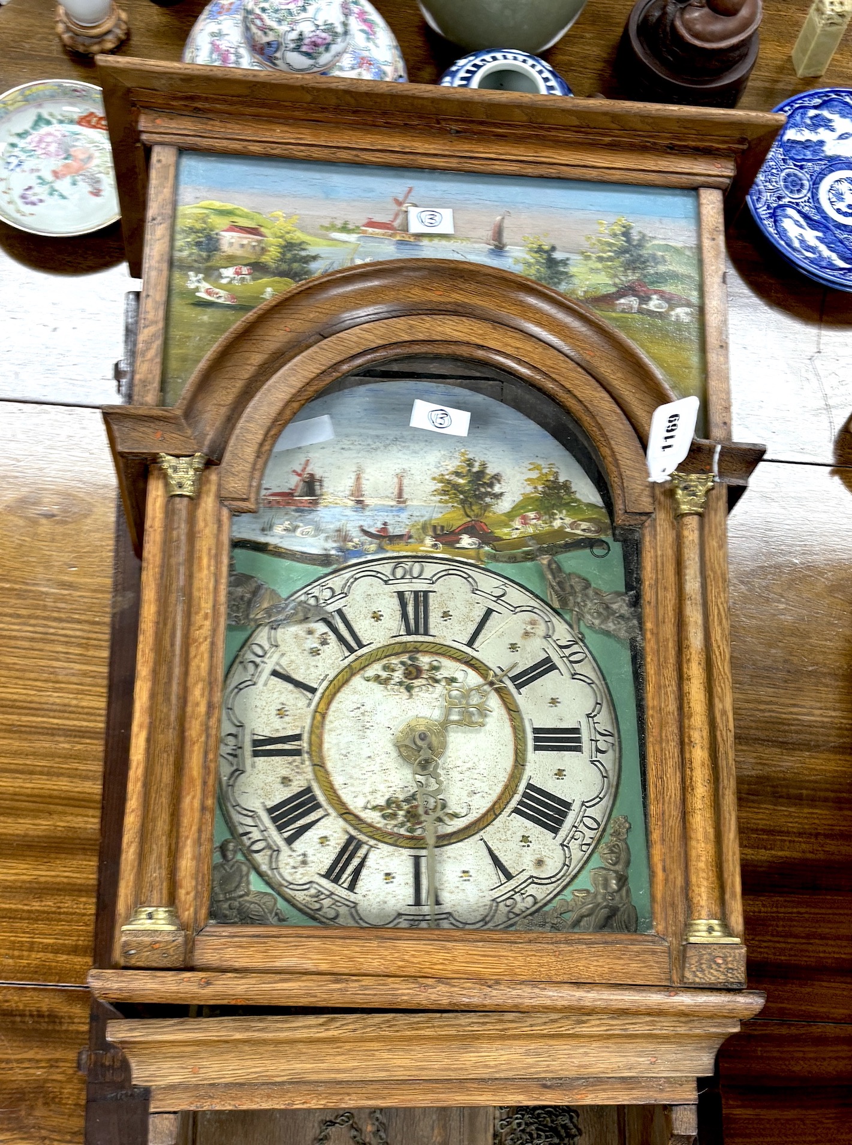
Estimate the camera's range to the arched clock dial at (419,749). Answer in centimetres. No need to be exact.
123 centimetres
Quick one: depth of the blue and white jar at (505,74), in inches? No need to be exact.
57 inches
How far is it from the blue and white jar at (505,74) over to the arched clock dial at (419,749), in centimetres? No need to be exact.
54 centimetres
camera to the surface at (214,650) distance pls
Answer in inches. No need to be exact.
47 inches
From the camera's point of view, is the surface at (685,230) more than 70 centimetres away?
yes
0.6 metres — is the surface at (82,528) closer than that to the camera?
no
